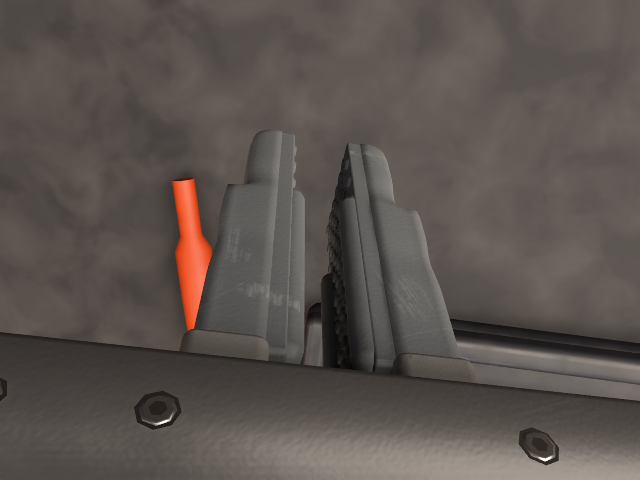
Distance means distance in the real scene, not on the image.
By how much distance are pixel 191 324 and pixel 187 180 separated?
0.316ft

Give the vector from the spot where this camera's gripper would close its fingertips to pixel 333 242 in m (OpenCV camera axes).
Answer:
(0.006, 0.016, -0.011)

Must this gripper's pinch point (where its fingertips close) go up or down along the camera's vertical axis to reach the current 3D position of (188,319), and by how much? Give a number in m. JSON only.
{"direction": "down", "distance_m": 0.068}

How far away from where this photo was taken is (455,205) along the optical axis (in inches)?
14.30

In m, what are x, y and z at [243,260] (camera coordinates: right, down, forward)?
(-0.013, 0.004, 0.097)

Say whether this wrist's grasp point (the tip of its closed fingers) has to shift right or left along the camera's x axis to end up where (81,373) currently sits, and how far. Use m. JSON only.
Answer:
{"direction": "left", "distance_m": 0.024}

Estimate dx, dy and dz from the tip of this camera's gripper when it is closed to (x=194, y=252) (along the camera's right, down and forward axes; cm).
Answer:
(-7.9, 2.3, 20.9)

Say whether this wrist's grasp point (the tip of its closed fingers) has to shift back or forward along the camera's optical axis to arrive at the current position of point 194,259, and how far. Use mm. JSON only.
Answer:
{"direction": "forward", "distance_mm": 210}

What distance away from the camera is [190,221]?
36.1 centimetres

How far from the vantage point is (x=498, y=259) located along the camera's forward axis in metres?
0.372

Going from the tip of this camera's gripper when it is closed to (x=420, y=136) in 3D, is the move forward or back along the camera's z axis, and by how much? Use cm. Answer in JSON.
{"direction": "forward", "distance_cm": 19.9}

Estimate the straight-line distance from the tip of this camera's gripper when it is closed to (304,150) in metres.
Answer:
0.210

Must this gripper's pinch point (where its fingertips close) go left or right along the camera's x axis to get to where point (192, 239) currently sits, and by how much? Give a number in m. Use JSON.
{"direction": "left", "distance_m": 0.080}

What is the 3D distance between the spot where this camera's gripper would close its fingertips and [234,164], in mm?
219

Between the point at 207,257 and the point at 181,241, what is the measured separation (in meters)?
0.020

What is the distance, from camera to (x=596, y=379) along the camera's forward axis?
1.242 ft

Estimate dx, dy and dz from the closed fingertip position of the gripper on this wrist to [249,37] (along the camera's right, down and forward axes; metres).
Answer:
(-0.040, -0.107, 0.187)

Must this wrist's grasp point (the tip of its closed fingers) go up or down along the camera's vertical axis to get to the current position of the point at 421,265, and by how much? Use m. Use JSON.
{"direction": "down", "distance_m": 0.020}

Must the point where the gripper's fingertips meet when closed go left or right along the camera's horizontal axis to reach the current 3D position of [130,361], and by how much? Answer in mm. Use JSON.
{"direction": "left", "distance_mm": 20}

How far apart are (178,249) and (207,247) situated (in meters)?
0.019
